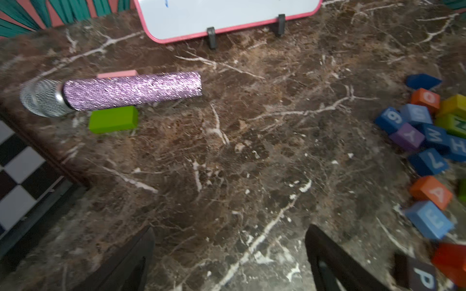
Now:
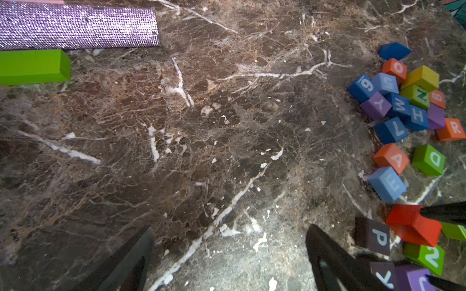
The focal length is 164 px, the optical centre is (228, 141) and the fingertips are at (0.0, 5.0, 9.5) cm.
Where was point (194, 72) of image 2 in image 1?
[228, 114]
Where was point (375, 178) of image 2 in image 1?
[413, 212]
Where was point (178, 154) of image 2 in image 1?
[216, 186]
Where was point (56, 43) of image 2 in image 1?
[131, 102]
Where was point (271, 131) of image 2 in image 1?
[299, 164]
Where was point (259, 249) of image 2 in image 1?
[292, 279]
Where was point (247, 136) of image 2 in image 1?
[276, 169]
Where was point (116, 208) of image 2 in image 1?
[169, 231]
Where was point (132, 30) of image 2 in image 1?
[183, 88]
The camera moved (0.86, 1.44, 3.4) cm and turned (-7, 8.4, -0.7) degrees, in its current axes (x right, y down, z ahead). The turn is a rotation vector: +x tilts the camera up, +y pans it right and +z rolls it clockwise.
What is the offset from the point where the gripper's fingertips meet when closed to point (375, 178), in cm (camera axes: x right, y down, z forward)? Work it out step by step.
Same point in image 1: (413, 212)
Lens distortion: small
Corrected for the turn = (413, 212) rotated by (7, -8.4, 0.7) degrees = (360, 184)
Disparity in x = 360 - 375 = -15 px
Pixels from centre = 360 - 228 = 132 px
Depth = (focal length × move right - pixels from centre × move ahead) / disparity = (164 × 0.86 - 132 × 3.4) / (-15) = (141.04 - 448.8) / (-15) = -307.76 / (-15) = 20.5 cm
Right of the camera ≈ 18.5 cm
Down from the camera ≈ 4.3 cm
Offset = (right, down, depth) - fingertips = (18.5, 4.3, 20.5) - (0.0, 5.0, 9.5) = (18.5, -0.7, 11.0) cm
Would closing now pinch that exact spot? no
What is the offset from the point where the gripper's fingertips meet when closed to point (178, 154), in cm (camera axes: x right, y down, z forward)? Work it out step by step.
Same point in image 1: (216, 186)
Lens distortion: small
Corrected for the turn = (216, 186) rotated by (7, -8.4, 0.7) degrees = (192, 165)
Disparity in x = 192 - 178 = 14 px
Pixels from centre = 192 - 228 = -36 px
Depth = (focal length × move right - pixels from centre × move ahead) / disparity = (164 × 0.86 - (-36) × 3.4) / 14 = (141.04 - (-122.4)) / 14 = 263.44 / 14 = 18.8 cm
Right of the camera = (x - centre x) × depth / focal length = (178 - 228) × 18.8 / 164 = -5.7 cm
Down from the camera = (y - centre y) × depth / focal length = (154 - 141) × 18.8 / 164 = 1.5 cm
Offset = (right, down, depth) - fingertips = (-5.7, 1.5, 18.8) - (0.0, 5.0, 9.5) = (-5.7, -3.5, 9.3) cm
Would closing now pinch that exact spot? no
